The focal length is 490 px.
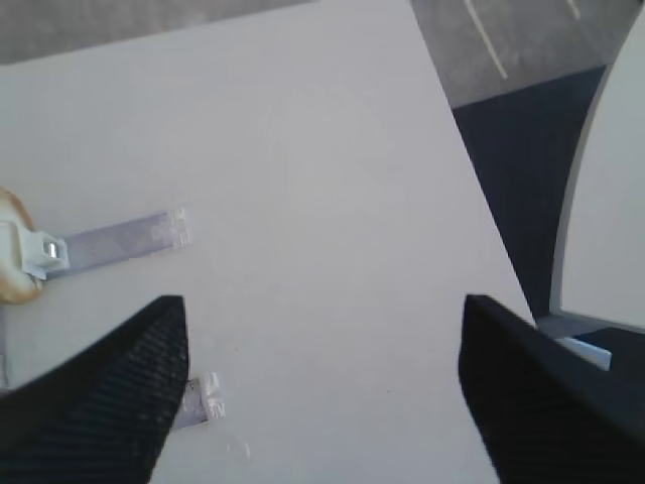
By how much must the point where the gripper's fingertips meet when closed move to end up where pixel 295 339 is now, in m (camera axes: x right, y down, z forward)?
(-0.025, 0.071, 0.298)

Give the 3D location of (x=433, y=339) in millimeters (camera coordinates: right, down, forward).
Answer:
(94, 97, 425)

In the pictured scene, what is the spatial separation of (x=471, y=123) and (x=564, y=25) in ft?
1.737

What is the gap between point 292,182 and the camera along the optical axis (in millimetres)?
462

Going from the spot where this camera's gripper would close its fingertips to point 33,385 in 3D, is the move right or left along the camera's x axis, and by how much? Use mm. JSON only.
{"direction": "left", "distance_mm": 46}

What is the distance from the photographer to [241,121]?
477 millimetres

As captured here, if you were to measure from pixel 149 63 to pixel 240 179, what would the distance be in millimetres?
154

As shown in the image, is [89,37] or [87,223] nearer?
[87,223]

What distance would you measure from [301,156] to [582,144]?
1.066 ft

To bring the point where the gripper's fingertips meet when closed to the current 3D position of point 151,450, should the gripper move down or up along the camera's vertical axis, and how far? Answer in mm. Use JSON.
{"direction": "down", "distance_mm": 20}

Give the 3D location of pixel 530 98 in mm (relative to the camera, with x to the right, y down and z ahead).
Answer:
(514, -322, 1241)

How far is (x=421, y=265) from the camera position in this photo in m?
0.444

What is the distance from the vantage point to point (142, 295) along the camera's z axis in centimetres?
42.6

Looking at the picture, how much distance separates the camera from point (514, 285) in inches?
17.33

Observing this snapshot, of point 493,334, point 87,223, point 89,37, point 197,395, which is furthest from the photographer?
point 89,37

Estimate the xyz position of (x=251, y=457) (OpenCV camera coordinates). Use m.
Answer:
(-0.059, 0.183, 0.393)

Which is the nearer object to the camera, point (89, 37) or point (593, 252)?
point (593, 252)

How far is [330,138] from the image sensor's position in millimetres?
476

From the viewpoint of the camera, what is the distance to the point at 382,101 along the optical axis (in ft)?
1.604

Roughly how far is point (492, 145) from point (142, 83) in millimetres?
909

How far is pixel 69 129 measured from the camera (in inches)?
18.38

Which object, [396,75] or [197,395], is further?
[396,75]

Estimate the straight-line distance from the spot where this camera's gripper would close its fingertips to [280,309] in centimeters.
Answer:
31.1

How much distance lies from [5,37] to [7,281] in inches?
45.23

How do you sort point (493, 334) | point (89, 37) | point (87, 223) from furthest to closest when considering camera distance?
point (89, 37) → point (87, 223) → point (493, 334)

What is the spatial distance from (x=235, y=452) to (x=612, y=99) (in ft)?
1.779

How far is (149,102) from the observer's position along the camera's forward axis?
47.8cm
